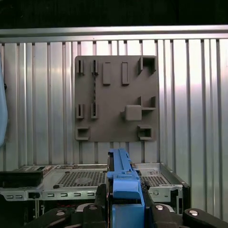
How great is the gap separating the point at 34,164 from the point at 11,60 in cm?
27.4

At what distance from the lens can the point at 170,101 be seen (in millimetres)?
482

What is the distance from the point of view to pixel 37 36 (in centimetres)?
48.0

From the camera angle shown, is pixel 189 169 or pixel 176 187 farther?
pixel 189 169

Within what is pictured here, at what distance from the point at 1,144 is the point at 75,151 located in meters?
0.175

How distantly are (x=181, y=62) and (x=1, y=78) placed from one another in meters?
0.444

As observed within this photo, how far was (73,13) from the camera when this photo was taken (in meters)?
1.300

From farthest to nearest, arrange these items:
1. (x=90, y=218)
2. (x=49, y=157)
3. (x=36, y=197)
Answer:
1. (x=49, y=157)
2. (x=36, y=197)
3. (x=90, y=218)

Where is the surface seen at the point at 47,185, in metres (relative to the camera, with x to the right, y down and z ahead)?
(-0.118, 0.127, 0.326)

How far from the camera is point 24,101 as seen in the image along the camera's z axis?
47.6cm

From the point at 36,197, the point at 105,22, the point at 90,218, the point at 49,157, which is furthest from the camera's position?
the point at 105,22

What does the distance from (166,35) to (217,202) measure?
1.476ft

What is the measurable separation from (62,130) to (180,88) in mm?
318

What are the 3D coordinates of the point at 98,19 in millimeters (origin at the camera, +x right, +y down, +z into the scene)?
(-107, -657, 1301)

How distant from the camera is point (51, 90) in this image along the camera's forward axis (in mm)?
477

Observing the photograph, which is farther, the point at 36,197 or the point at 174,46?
the point at 174,46

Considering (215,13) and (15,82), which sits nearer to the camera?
(15,82)

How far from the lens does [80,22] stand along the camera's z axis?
1.300m

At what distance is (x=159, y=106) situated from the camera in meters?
0.482

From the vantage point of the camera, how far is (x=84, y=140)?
1.558 ft

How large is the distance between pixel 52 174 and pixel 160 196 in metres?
0.224

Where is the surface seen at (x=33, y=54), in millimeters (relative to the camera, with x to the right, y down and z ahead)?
(-208, -154, 481)

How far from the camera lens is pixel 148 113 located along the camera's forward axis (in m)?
0.475
